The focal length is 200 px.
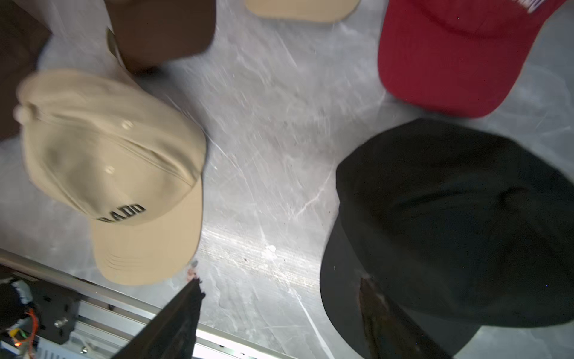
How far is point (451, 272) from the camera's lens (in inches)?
5.78

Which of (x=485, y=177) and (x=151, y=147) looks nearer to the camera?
(x=485, y=177)

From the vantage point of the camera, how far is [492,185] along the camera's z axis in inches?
5.73

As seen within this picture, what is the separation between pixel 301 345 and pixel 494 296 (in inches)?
8.56

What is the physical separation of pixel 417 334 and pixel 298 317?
9.50 inches

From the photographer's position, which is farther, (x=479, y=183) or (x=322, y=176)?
(x=322, y=176)

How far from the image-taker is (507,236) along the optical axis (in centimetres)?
14.5

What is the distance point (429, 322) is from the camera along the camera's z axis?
22.9 centimetres

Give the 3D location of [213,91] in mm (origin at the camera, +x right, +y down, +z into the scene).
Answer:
(-96, -111, 286)

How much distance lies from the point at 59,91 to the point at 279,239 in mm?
267

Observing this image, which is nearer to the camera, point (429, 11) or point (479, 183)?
point (479, 183)

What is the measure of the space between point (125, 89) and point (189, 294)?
0.717ft

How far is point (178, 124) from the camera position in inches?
9.55

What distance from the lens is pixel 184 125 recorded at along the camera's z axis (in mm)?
249

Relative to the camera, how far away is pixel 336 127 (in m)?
0.264

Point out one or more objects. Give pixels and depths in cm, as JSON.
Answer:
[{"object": "black brim", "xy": [342, 280], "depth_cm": 24.4}]

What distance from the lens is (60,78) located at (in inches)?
7.51

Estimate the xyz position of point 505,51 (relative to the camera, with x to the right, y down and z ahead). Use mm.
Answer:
(245, -126, 218)
